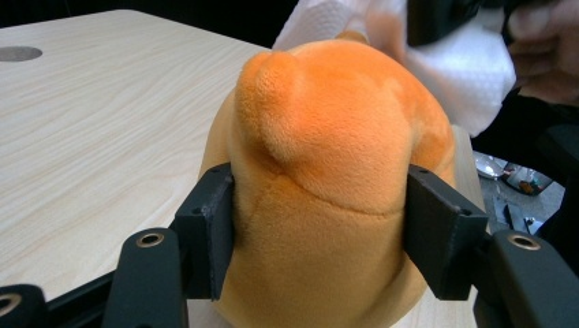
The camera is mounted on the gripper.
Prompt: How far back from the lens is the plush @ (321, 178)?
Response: 7.1 cm

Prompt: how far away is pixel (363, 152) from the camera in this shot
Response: 7.1 cm

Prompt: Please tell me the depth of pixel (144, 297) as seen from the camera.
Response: 5.0 cm

